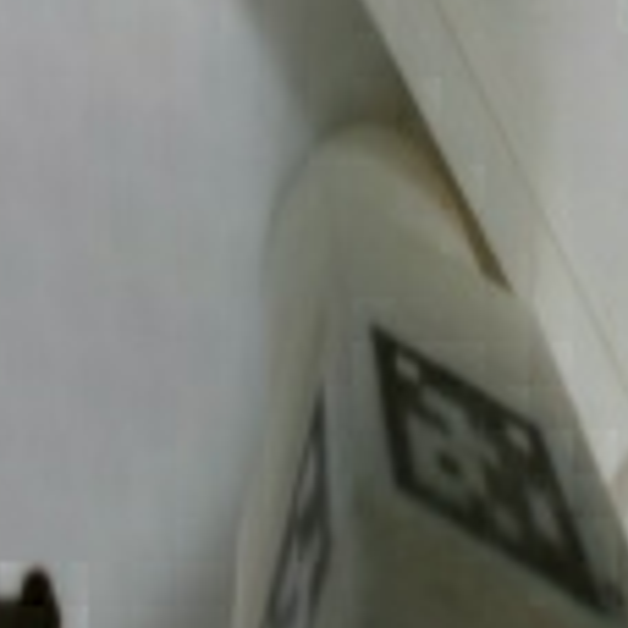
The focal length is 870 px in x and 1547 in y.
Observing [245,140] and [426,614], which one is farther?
[245,140]

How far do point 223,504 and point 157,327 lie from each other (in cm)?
2.1

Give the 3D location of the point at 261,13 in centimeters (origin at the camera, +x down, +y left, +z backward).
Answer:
(-2.6, 0.8, -13.2)

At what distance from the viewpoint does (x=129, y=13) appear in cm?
13.1

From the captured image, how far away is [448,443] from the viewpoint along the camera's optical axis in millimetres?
83

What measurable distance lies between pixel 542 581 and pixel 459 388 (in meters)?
0.019

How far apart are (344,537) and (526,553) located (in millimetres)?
17

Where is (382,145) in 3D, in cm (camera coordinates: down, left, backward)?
(-1.4, -1.0, -13.0)

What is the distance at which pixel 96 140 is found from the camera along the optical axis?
0.135m

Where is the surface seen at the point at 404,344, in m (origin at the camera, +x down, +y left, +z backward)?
(0.002, -0.010, -0.092)

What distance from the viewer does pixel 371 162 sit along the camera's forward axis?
0.410 ft

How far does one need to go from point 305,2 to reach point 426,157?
2.3 cm

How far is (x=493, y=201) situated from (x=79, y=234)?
6.5 centimetres

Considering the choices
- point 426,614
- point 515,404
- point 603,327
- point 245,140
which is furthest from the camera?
point 245,140

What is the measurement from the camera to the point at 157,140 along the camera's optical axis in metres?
0.135

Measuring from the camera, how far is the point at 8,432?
14.4cm

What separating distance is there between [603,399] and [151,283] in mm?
70

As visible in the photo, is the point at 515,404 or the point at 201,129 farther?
the point at 201,129

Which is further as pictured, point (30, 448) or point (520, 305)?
point (30, 448)

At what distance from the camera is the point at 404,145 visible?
132mm

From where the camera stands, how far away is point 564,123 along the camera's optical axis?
0.358 feet

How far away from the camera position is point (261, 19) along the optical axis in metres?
0.132

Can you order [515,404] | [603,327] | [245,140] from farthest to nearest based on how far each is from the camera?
1. [245,140]
2. [603,327]
3. [515,404]
